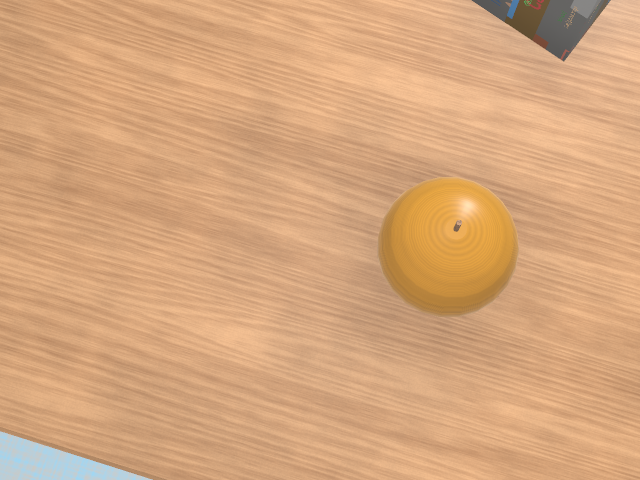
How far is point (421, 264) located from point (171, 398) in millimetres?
141

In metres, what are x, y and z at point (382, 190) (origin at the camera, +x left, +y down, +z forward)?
(-0.032, -0.026, 0.503)

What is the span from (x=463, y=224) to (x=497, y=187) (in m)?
0.08

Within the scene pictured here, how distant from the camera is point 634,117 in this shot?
0.51 metres

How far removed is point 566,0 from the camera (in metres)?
0.47

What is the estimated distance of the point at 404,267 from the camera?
0.44 m

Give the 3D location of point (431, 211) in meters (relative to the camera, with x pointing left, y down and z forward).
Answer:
(-0.050, -0.013, 0.438)

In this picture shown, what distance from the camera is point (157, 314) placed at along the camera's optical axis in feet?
1.59

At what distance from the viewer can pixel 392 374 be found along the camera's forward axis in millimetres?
478

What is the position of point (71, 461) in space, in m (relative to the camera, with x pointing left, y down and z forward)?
(0.325, 0.290, 1.276)

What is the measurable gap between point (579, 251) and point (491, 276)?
7.9cm

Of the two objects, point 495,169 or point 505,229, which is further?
point 495,169

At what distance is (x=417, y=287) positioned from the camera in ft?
1.45

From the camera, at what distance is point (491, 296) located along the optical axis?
1.466 feet

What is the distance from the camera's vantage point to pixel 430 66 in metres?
0.52

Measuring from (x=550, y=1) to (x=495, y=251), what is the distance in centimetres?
13.8

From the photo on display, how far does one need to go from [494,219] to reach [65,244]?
21.6cm

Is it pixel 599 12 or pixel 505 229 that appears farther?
pixel 599 12

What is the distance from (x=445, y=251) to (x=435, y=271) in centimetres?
1.0

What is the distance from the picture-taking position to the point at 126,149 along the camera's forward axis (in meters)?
0.51
